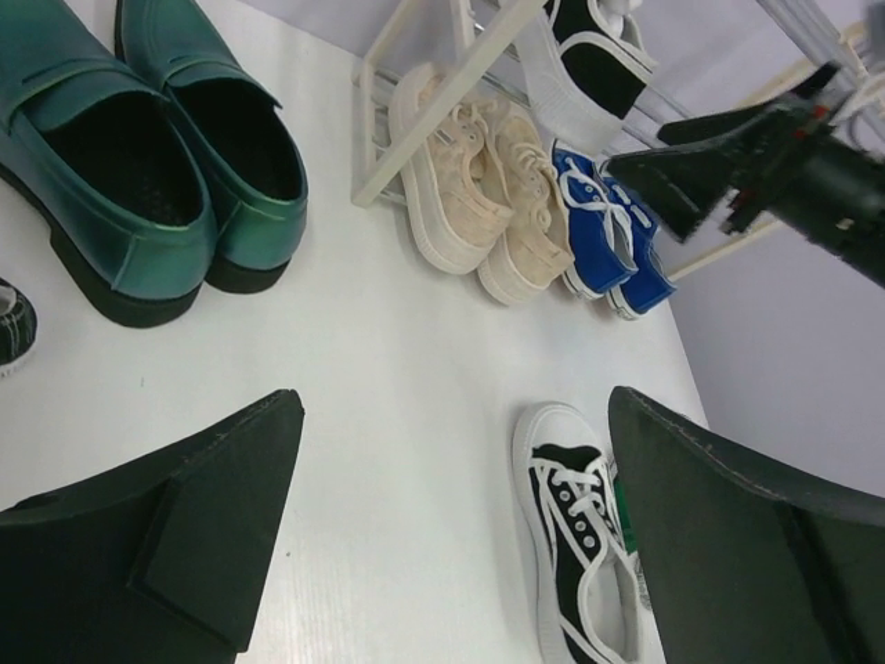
> If someone accidentally deleted half the image and the black-and-white sneaker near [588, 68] vanished, which half went, right or left?
right
> Nudging the black-and-white sneaker sideways with fingers on its left side in the camera's view: away from the gripper or toward the gripper?
away from the gripper
